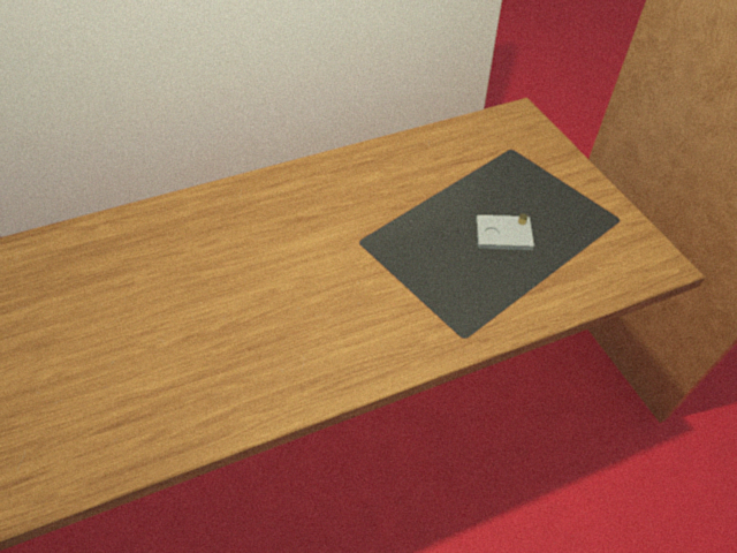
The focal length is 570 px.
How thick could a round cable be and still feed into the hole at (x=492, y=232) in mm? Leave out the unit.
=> 25
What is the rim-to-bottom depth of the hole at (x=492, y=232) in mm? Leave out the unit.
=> 4
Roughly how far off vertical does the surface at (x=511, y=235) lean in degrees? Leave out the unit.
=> 90
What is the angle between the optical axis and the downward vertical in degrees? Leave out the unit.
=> 39
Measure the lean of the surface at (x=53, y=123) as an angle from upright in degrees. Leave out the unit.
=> 0
